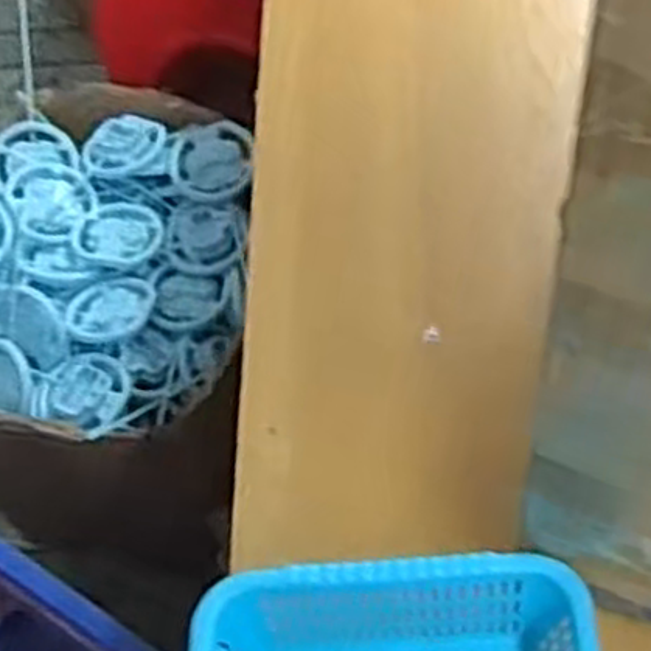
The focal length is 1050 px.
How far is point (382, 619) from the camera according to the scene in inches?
24.18

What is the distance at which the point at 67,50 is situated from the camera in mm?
2256

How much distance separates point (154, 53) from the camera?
1.543m

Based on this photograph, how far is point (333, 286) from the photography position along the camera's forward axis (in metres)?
0.779

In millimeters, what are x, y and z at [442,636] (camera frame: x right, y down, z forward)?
(70, 188, 614)

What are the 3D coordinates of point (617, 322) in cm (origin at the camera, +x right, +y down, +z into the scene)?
(10.4, -0.1, 36.8)

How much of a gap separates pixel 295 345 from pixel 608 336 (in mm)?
394

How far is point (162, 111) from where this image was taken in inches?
55.99

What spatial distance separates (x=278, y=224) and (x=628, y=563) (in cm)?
40.1

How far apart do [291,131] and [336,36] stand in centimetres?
11.0

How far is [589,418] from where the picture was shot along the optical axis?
16.90 inches

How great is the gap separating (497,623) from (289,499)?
0.166 meters

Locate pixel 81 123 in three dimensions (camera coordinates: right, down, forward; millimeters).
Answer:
(-303, -248, 1441)

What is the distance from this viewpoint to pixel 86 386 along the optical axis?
1.257 m

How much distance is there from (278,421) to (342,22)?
1.282 feet

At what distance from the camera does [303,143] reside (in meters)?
0.868

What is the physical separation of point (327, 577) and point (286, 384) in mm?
186

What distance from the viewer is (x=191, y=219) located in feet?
4.436
